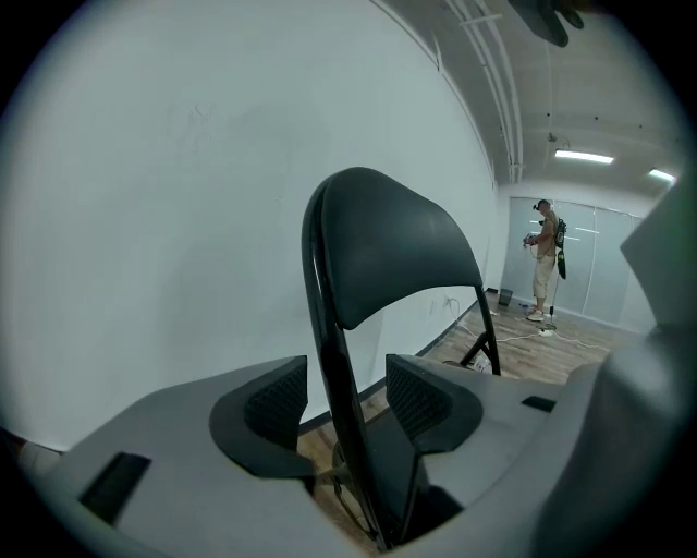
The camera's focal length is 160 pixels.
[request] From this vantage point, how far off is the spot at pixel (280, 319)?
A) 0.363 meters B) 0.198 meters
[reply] A
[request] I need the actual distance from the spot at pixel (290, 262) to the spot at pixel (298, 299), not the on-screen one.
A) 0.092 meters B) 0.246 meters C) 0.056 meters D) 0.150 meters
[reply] A
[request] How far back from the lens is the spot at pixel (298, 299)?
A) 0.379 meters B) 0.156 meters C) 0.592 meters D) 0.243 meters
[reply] A
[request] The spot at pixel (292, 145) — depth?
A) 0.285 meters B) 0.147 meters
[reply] A
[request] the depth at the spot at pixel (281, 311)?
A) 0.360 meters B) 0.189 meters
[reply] A
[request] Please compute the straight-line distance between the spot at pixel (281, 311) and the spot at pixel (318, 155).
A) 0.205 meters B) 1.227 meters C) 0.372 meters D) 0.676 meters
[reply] C
